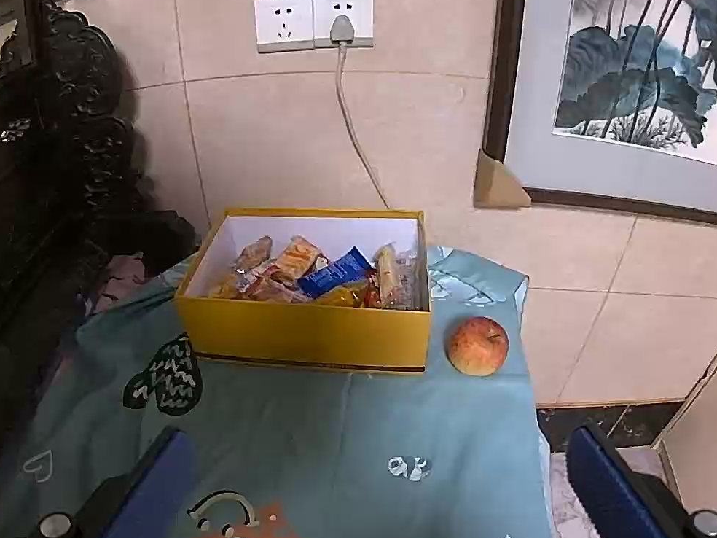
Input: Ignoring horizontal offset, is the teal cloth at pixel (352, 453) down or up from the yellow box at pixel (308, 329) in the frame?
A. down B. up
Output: A
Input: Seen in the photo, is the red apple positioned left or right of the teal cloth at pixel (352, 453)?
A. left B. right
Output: B
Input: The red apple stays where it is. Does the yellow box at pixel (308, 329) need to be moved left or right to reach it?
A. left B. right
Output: B
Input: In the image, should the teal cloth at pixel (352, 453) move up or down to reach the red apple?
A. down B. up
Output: B
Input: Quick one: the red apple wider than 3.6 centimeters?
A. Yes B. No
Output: A
